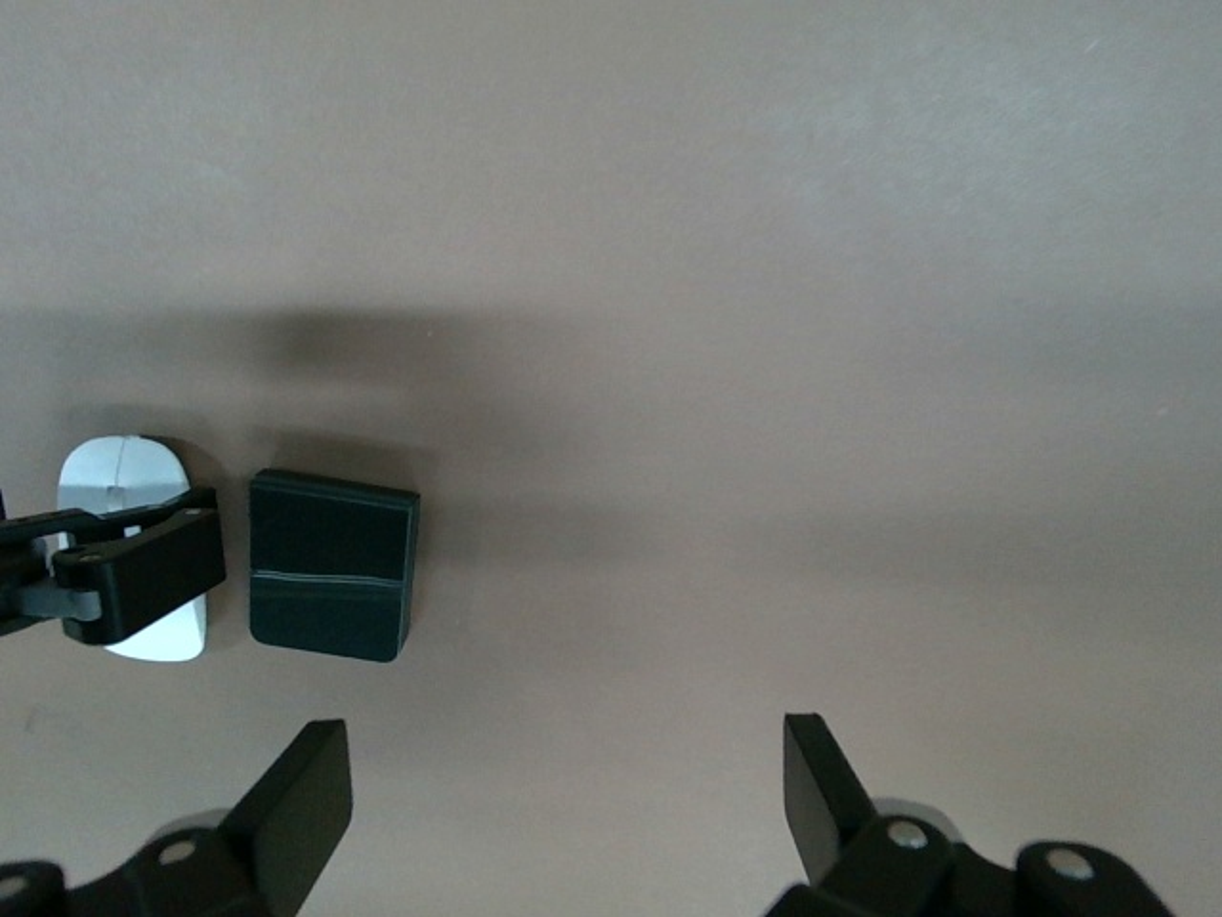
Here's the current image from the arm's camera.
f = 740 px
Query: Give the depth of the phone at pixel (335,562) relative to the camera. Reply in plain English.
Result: The scene depth at the phone at pixel (335,562) is 328 mm.
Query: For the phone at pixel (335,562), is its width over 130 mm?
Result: no
